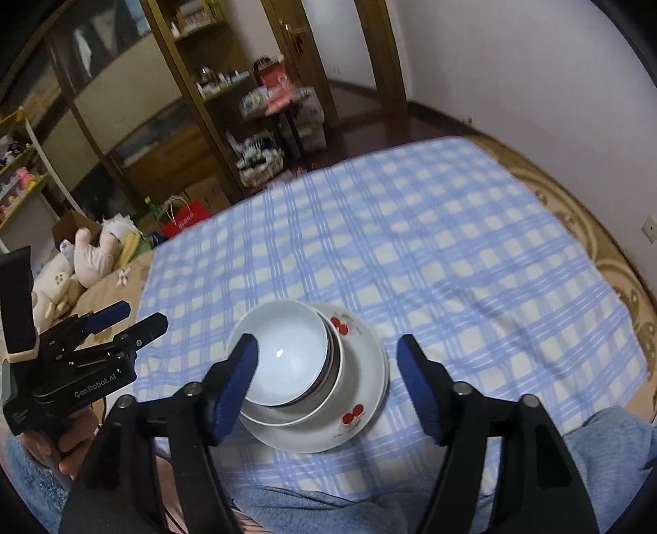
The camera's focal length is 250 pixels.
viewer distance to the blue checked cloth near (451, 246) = 34.6 centimeters
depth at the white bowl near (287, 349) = 25.7 centimeters
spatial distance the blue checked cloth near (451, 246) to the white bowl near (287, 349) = 27.3 centimeters
